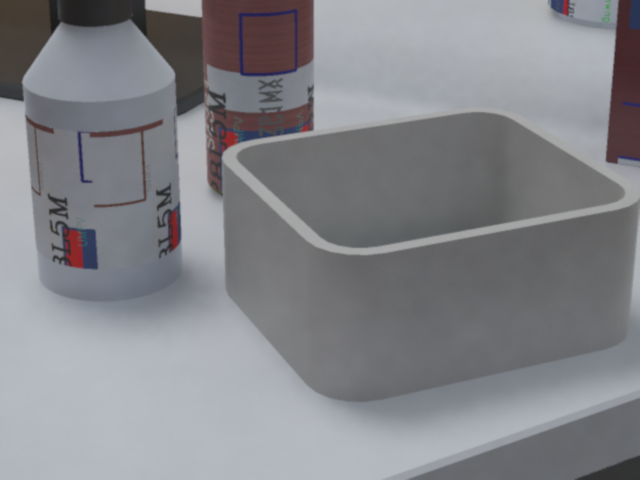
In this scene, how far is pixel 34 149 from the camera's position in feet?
2.106

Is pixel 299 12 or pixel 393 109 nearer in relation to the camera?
pixel 299 12

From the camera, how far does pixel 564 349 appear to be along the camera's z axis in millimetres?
608

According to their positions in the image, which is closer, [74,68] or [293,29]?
[74,68]

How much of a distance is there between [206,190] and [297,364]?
19.3cm

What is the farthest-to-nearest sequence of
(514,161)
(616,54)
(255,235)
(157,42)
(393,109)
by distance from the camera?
1. (157,42)
2. (393,109)
3. (616,54)
4. (514,161)
5. (255,235)

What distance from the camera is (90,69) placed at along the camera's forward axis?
0.622 m

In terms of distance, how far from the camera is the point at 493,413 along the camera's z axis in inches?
22.48

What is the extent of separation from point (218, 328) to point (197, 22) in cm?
41.2

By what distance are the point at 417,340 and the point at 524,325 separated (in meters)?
0.046

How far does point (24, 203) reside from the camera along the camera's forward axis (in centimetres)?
75.3

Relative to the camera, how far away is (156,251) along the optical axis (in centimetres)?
65.7

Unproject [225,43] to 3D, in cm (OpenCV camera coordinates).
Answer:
(-4.4, -9.1, 72.0)

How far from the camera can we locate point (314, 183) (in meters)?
0.675

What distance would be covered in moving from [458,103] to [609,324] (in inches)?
11.78

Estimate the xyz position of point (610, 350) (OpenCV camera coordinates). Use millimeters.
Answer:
(115, 44, 616)

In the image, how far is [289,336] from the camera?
0.599 metres
